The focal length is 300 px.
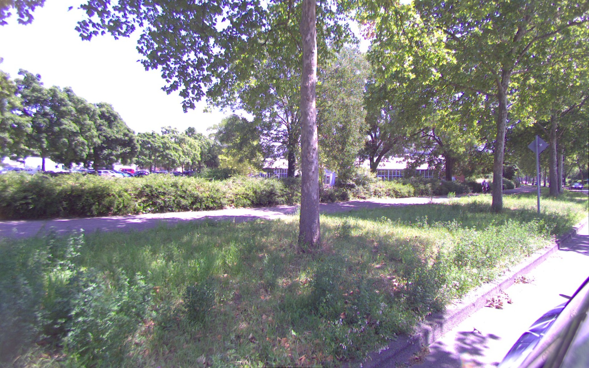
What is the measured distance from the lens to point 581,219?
446 inches

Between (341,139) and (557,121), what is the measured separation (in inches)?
901

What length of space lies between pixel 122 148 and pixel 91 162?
3.90m

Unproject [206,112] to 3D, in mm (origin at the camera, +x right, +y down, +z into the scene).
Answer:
(-2757, -2147, 9996)

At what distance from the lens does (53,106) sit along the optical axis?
2950cm

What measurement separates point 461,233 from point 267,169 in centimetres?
1614

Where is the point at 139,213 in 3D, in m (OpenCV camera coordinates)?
(-5.24, 1.10, 10.58)

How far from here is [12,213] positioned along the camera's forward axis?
8.82 meters

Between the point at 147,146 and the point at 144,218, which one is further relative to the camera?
the point at 147,146

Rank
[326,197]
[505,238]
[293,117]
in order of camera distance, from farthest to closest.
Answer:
1. [293,117]
2. [326,197]
3. [505,238]

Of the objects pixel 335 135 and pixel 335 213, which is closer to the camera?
pixel 335 213

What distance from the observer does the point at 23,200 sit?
873cm

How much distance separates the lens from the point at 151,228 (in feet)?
23.4

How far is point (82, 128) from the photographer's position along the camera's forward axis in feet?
97.7

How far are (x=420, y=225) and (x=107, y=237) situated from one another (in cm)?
754

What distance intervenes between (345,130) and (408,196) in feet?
30.3

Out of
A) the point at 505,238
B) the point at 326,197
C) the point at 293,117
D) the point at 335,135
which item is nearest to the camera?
the point at 505,238

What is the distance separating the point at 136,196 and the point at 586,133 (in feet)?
131

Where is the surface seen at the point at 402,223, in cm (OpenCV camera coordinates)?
(310, 115, 848)

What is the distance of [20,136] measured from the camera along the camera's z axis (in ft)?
79.0

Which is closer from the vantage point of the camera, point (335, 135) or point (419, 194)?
point (335, 135)

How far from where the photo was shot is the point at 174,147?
56.3m

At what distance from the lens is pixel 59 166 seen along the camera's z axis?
41.5 metres
